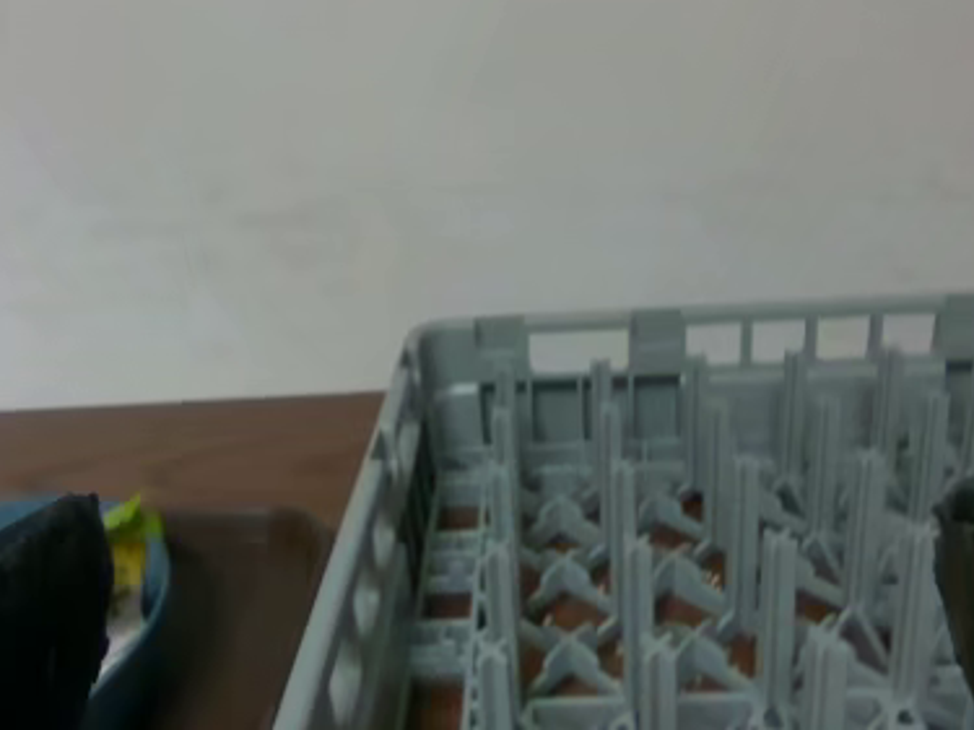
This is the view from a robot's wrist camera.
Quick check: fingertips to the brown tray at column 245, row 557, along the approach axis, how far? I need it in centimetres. about 28.1 centimetres
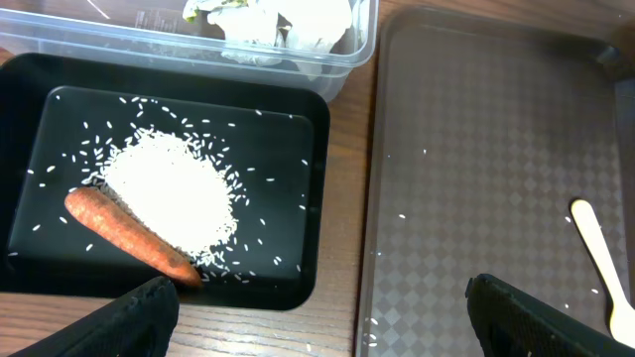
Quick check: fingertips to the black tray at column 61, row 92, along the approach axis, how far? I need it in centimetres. about 23.0 centimetres
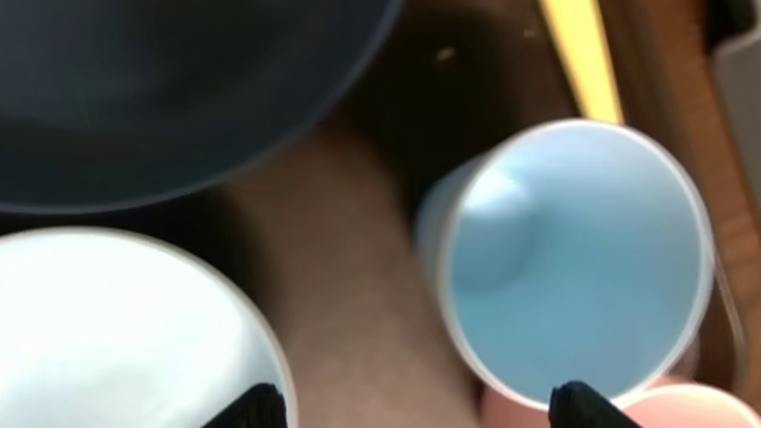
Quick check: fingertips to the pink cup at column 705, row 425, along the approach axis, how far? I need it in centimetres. about 5.6 centimetres
